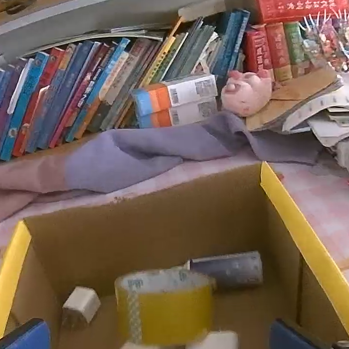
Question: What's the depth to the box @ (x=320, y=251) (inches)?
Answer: roughly 8.9 in

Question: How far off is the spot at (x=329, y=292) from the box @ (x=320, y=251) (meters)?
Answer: roughly 0.028 m

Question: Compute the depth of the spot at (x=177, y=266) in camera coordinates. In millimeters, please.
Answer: roughly 377 mm

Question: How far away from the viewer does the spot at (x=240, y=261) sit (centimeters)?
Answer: roughly 35.1 cm

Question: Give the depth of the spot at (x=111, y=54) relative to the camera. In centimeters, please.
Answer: roughly 67.2 cm

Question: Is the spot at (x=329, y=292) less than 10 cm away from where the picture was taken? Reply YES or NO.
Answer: NO

